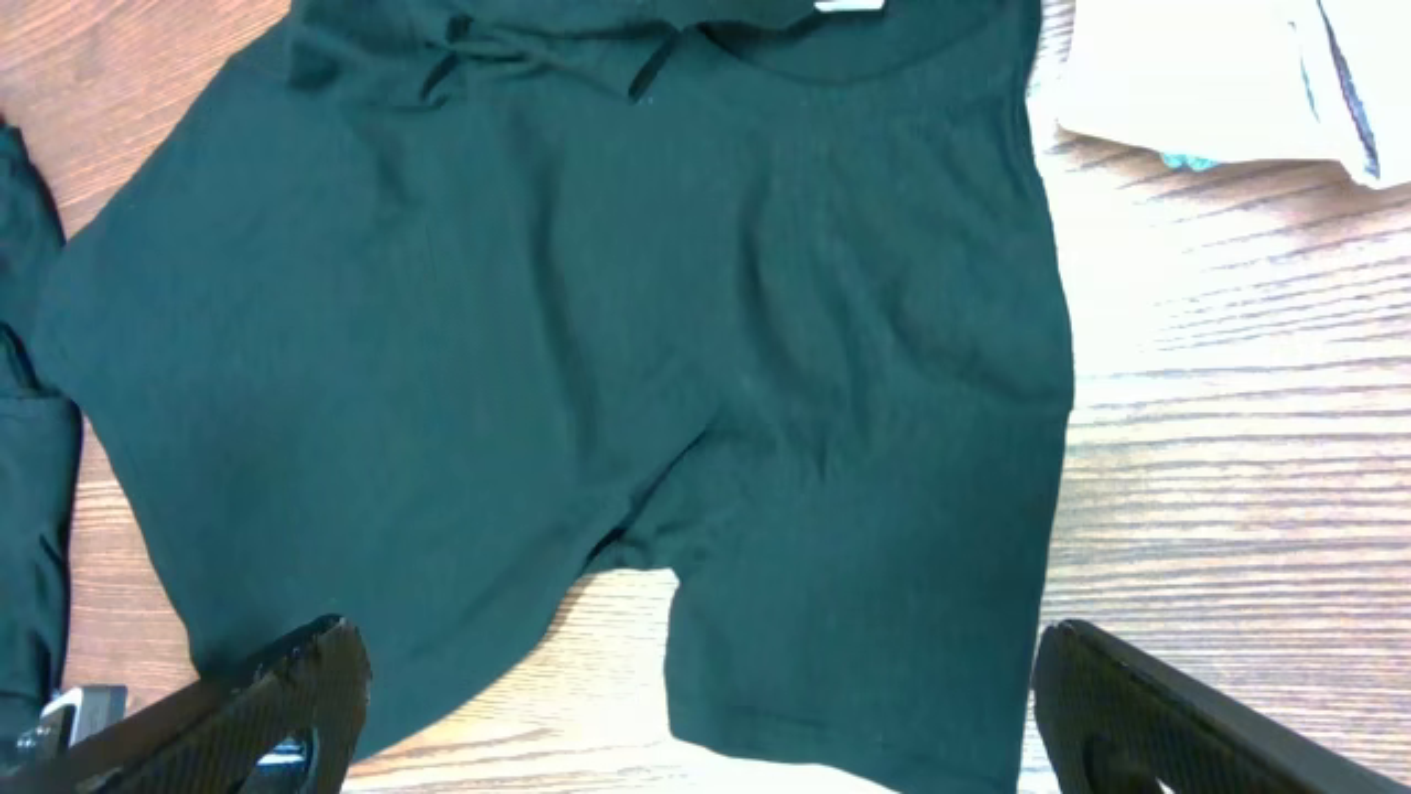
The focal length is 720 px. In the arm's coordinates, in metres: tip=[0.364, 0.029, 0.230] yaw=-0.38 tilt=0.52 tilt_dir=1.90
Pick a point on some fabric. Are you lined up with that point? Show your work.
Fabric: pixel (556, 296)
Going straight down, the gripper lands at: (888, 454)
Error right in the picture ≈ -0.172 m
Error up in the picture ≈ 0.075 m
Picture right, in the arm's axes = (cos(yaw), sin(yaw)) = (cos(-0.38), sin(-0.38)) = (0.929, -0.371)
Picture up, in the arm's axes = (-sin(yaw), cos(yaw)) = (0.371, 0.929)
Move = error right · picture right + error up · picture up = -0.172 · (0.929, -0.371) + 0.075 · (0.371, 0.929) = (-0.132, 0.133) m
Target = tip + move = (0.364, 0.029) + (-0.132, 0.133) = (0.232, 0.162) m
Length of the move = √((-0.132)² + 0.133²) = 0.187 m
Lined up (within 0.02 m)? 0.187 ≥ 0.02, so no
